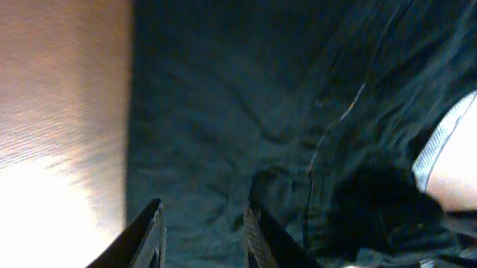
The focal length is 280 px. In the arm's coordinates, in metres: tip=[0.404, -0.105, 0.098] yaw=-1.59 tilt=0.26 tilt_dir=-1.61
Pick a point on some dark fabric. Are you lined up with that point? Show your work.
Dark fabric: pixel (268, 34)
Spot straight below the gripper: (165, 97)
Offset right in the picture: about 0.066 m
Offset up in the picture: about 0.039 m
Picture right, in the arm's axes = (cos(yaw), sin(yaw)) = (cos(-1.59), sin(-1.59)) = (-0.019, -1.000)
Picture up, in the arm's axes = (-sin(yaw), cos(yaw)) = (1.000, -0.019)
Move = offset right * picture right + offset up * picture up = 0.066 * (-0.019, -1.000) + 0.039 * (1.000, -0.019) = (0.038, -0.067) m
Target = tip + move = (0.404, -0.105) + (0.038, -0.067) = (0.442, -0.172) m
Length of the move = sqrt(0.038^2 + (-0.067)^2) = 0.077 m
Lined up (within 0.02 m)? 0.077 >= 0.02, so no
